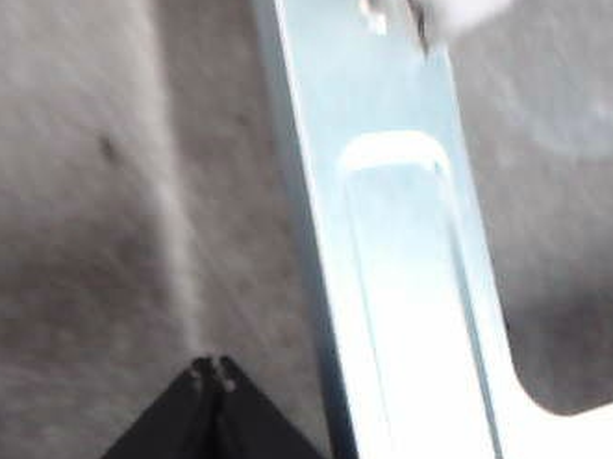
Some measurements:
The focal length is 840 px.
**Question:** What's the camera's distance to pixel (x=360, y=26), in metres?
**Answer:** 0.12 m

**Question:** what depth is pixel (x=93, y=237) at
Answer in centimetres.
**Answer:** 14 cm

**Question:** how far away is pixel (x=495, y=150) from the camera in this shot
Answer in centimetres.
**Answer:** 20 cm

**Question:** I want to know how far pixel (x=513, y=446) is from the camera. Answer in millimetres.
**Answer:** 127 mm

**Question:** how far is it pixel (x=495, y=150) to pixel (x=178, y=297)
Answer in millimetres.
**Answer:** 88 mm

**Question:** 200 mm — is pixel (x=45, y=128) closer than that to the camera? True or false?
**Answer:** true

